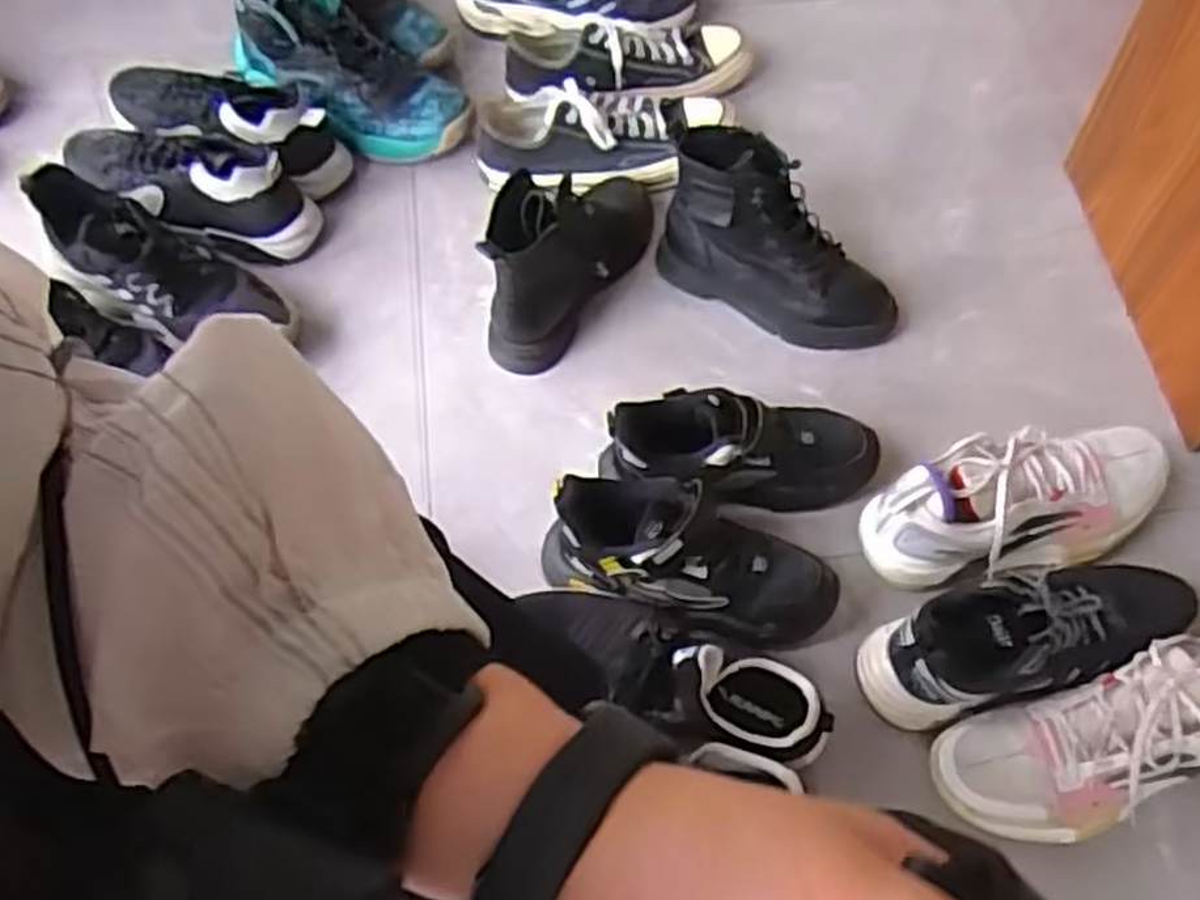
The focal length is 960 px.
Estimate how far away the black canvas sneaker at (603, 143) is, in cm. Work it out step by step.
Opposite edges: (476, 117), (728, 122)
Actual size across the line of sight ≈ 28.4 cm
Size in the image = √((728 − 476)² + (122 − 117)²) = 252 px
Depth = focal length × actual size / size in the image = 960 × 28.4 / 252 = 108.2 cm
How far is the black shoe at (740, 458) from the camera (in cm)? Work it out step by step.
Opposite edges: (606, 421), (876, 477)
Actual size across the line of sight ≈ 25.8 cm
Size in the image = √((876 − 606)² + (477 − 421)²) = 276 px
Depth = focal length × actual size / size in the image = 960 × 25.8 / 276 = 89.7 cm
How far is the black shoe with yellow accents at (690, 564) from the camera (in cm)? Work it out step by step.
Opposite edges: (554, 515), (838, 606)
Actual size across the line of sight ≈ 26.4 cm
Size in the image = √((838 − 554)² + (606 − 515)²) = 298 px
Depth = focal length × actual size / size in the image = 960 × 26.4 / 298 = 85.0 cm
